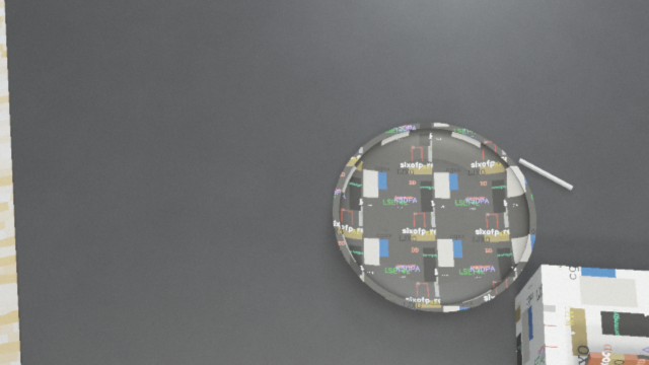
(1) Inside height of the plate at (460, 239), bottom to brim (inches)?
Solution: 0.5
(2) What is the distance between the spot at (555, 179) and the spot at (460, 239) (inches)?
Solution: 3.6
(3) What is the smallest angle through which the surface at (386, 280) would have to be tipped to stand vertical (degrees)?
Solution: 68
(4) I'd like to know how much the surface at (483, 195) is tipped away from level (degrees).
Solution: 0
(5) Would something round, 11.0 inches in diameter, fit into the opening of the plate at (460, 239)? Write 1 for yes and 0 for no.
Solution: 0
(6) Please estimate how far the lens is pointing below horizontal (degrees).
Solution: 66
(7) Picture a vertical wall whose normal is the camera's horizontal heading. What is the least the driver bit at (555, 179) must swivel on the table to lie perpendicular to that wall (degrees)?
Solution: 59
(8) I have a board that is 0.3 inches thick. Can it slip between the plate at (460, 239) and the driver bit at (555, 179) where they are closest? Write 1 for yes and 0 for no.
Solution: 1
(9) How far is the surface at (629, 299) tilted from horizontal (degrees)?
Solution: 0
